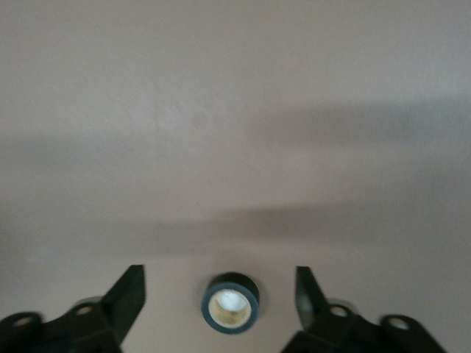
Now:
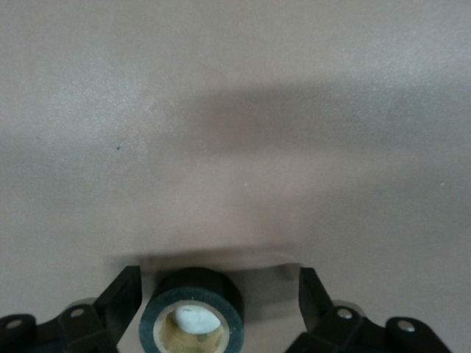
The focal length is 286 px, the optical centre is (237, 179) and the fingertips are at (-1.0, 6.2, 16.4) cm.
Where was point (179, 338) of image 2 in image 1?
[222, 314]
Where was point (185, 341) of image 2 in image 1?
[225, 316]
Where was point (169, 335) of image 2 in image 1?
[217, 312]
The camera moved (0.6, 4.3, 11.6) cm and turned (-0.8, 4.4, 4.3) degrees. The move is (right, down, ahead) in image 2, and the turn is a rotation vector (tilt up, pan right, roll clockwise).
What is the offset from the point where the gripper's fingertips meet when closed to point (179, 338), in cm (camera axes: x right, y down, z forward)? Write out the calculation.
Same point in image 1: (222, 314)
Lens distortion: small
Without the rotation = (222, 314) rotated by (0.8, -4.4, -4.3) degrees = (210, 311)
Disparity in x = 210 - 179 = 31 px
Pixels from centre = 210 - 237 = -27 px
Depth = (focal length · move right - pixels from centre · move ahead) / disparity = (286 · 0.6 - (-27) · 11.6) / 31 = (171.6 - (-313.2)) / 31 = 484.8 / 31 = 15.6 cm
Right of the camera = (x - centre x) · depth / focal length = (179 - 237) · 15.6 / 286 = -3.2 cm
Down from the camera = (y - centre y) · depth / focal length = (338 - 179) · 15.6 / 286 = 8.7 cm
Offset = (right, down, depth) - fingertips = (-3.2, 8.7, 15.6) - (-1.0, 6.2, 16.4) = (-2.2, 2.5, -0.8) cm
If I closed now, would that point be between the fingertips? no
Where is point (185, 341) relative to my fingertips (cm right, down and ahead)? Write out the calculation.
Same point in image 1: (225, 316)
Lens distortion: small
Without the rotation = (225, 316) rotated by (0.8, -4.4, -4.3) degrees = (213, 313)
Disparity in x = 213 - 185 = 28 px
Pixels from centre = 213 - 237 = -24 px
Depth = (focal length · move right - pixels from centre · move ahead) / disparity = (286 · 0.6 - (-24) · 11.6) / 28 = (171.6 - (-278.4)) / 28 = 450 / 28 = 16.1 cm
Right of the camera = (x - centre x) · depth / focal length = (185 - 237) · 16.1 / 286 = -2.9 cm
Down from the camera = (y - centre y) · depth / focal length = (341 - 179) · 16.1 / 286 = 9.1 cm
Offset = (right, down, depth) - fingertips = (-2.9, 9.1, 16.1) - (-1.0, 6.2, 16.4) = (-1.9, 2.9, -0.3) cm
If I closed now, would that point be between the fingertips? no
